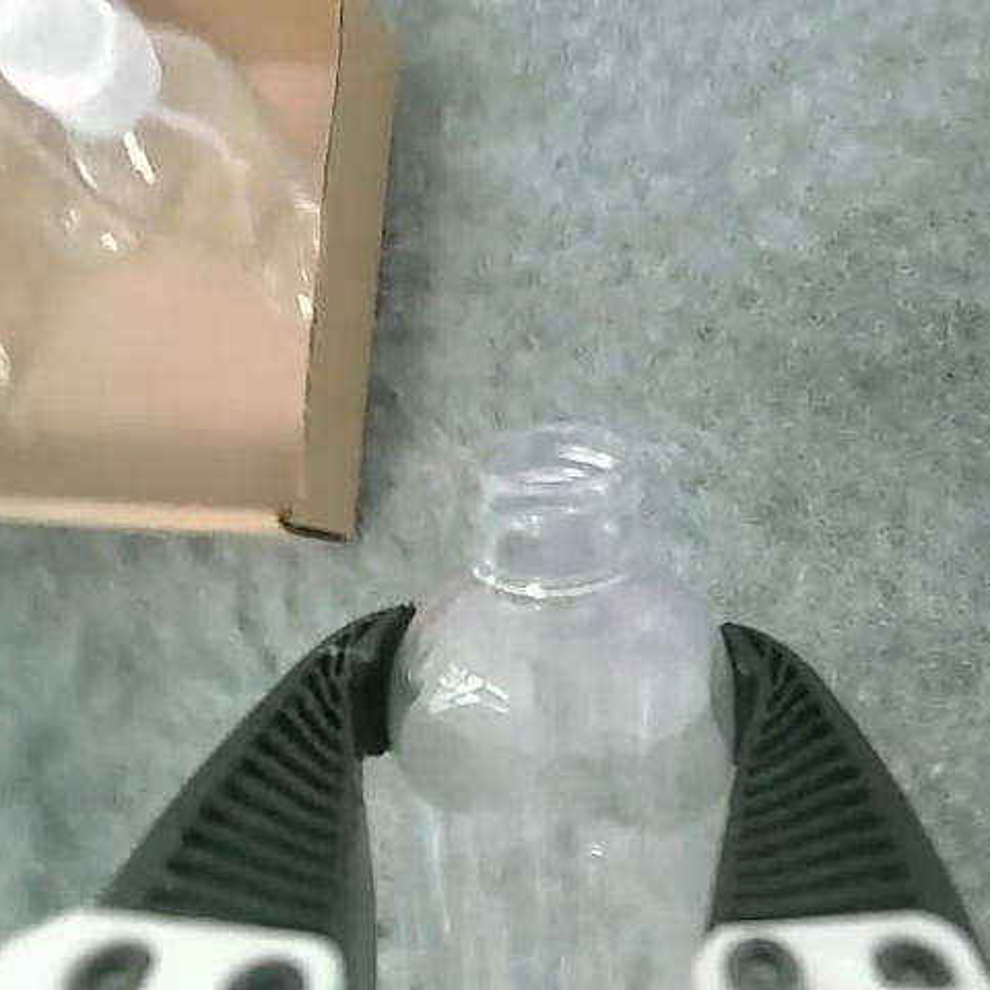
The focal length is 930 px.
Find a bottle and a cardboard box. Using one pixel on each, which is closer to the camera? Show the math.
Bottle: at (559, 700), depth ≈ 12.1 cm
Cardboard box: at (170, 407), depth ≈ 29.1 cm
Comparison: 12.1 < 29.1
Answer: bottle
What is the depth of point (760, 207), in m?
0.292
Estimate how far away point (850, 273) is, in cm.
28.6
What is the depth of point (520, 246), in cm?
29.5
